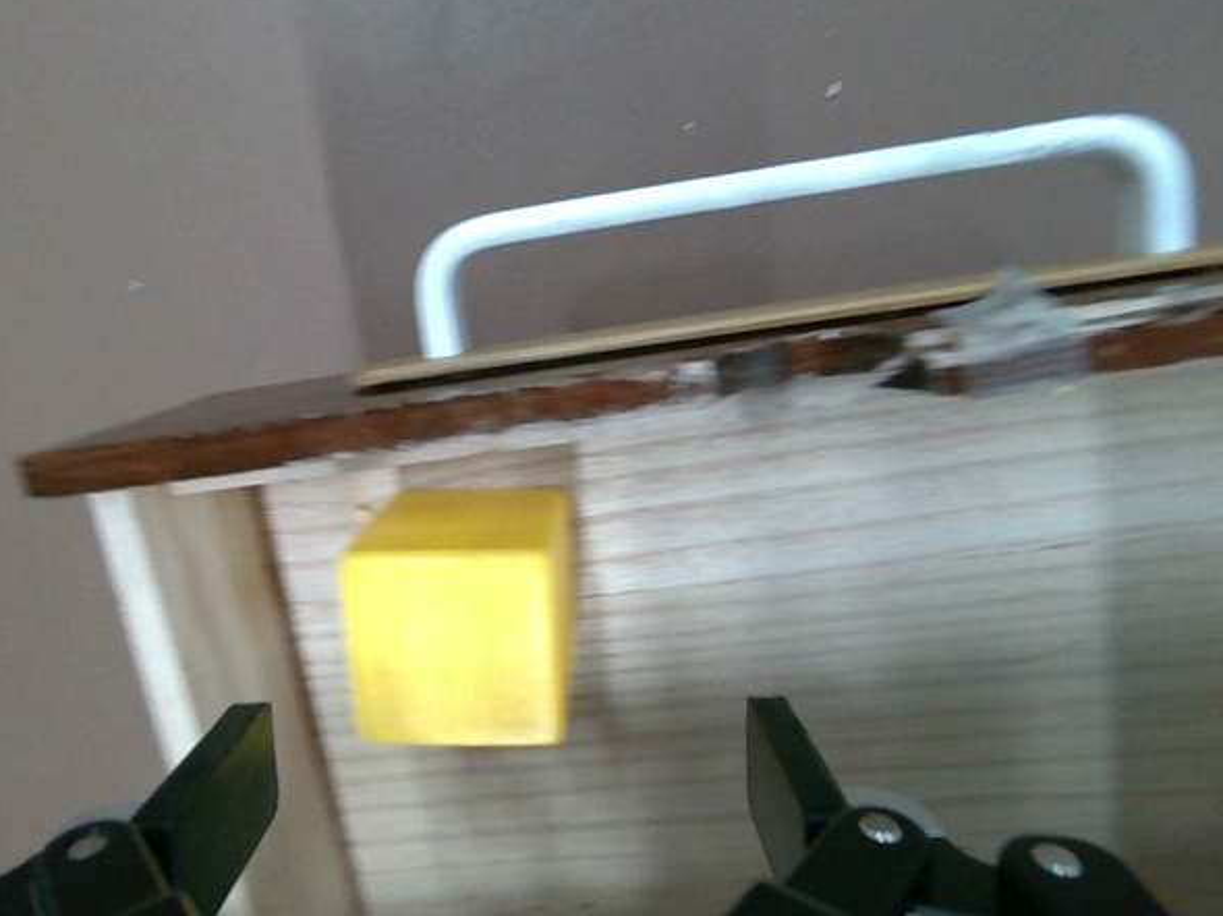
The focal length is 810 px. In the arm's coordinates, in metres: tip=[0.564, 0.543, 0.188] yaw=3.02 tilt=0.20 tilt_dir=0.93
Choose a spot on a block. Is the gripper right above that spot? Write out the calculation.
Block: at (461, 616)
Where the gripper would land: (523, 667)
Offset right in the image: about -0.014 m
Offset up in the image: about 0.012 m
Image right, in the arm's axes = (cos(yaw), sin(yaw)) = (cos(3.02), sin(3.02)) = (-0.993, 0.121)
Image up, in the arm's axes = (-sin(yaw), cos(yaw)) = (-0.121, -0.993)
Move = offset right * image right + offset up * image up = -0.014 * (-0.993, 0.121) + 0.012 * (-0.121, -0.993) = (0.012, -0.014) m
Goal = tip + move = (0.564, 0.543) + (0.012, -0.014) = (0.576, 0.529) m
Distance to move = sqrt(0.012^2 + (-0.014)^2) = 0.018 m
Lined up (within 0.02 m)? 0.018 < 0.02, so yes
